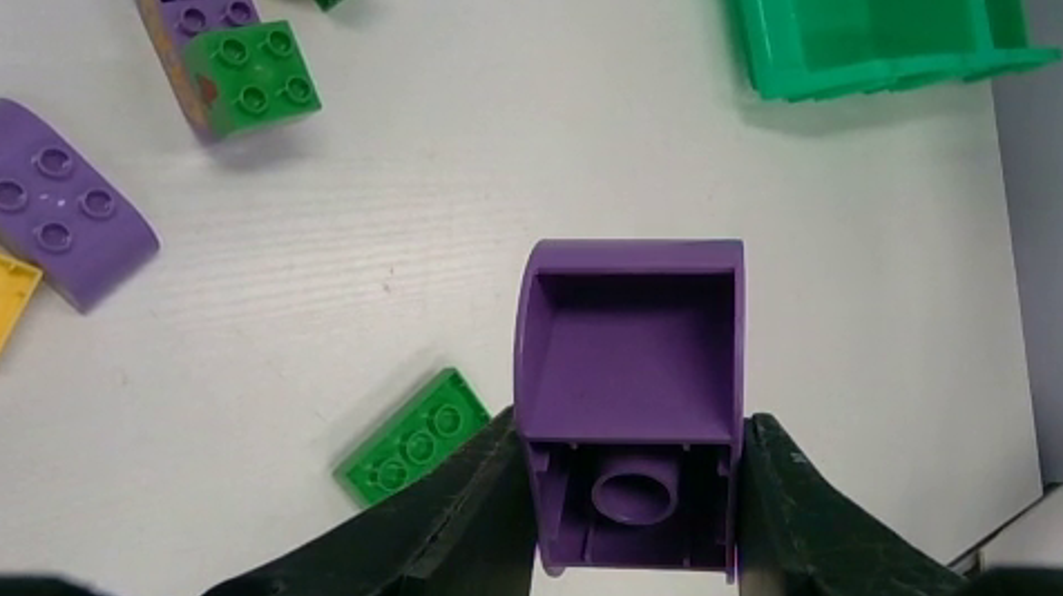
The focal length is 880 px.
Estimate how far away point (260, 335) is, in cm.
31.5
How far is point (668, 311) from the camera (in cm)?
13.4
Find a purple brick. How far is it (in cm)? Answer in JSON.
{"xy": [30, 188], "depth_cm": 25.4}
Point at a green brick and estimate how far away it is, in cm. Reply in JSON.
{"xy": [436, 423], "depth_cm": 35.0}
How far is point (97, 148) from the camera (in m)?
0.28
